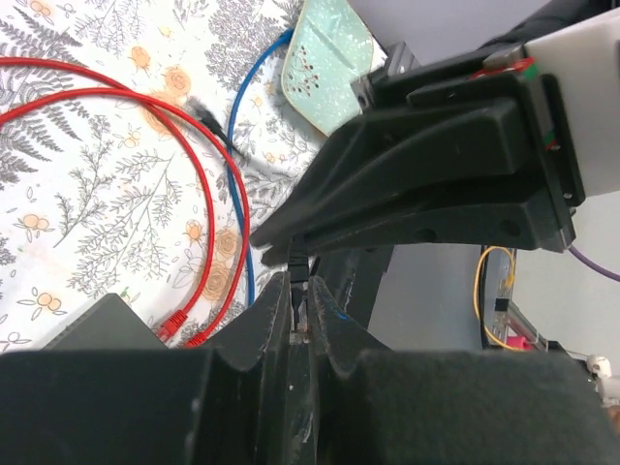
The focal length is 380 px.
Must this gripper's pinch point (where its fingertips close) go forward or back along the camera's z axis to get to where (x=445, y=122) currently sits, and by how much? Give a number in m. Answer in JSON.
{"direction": "back", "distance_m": 0.021}

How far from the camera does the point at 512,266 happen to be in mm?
879

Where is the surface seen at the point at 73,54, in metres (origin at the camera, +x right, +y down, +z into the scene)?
(-0.196, -0.155, 0.321)

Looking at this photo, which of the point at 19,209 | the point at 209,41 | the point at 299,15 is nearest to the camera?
the point at 19,209

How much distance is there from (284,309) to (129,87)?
32.5cm

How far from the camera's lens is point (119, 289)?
32.5cm

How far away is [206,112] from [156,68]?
0.063m

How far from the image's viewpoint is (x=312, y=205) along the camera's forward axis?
0.567 feet

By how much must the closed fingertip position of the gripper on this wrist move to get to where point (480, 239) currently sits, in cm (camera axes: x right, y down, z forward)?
(6.9, -1.7, -0.6)

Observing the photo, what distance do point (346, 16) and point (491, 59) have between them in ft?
1.629

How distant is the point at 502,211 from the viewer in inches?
5.11

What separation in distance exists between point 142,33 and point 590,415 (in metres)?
0.433

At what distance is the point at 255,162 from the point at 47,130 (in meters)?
0.201

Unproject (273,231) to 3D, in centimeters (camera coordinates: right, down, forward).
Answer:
(-1.3, -0.2, 17.8)

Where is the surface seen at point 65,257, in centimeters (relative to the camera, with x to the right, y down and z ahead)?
(-18.9, 1.7, 30.1)

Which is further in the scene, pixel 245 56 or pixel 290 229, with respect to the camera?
pixel 245 56

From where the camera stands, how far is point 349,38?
550 millimetres

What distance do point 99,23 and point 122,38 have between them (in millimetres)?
21

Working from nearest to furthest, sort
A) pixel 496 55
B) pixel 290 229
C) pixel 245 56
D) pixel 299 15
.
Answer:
pixel 496 55
pixel 290 229
pixel 245 56
pixel 299 15

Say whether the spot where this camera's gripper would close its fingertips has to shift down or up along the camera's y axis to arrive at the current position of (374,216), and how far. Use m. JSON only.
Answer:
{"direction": "up", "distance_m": 0.026}

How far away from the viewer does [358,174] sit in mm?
153

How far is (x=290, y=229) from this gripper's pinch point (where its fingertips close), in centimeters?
3.2

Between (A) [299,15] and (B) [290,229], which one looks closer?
(B) [290,229]

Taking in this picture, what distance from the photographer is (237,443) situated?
5.6 centimetres

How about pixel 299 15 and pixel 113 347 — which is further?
pixel 299 15

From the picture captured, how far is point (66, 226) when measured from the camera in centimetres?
30.4

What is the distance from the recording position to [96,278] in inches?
12.36
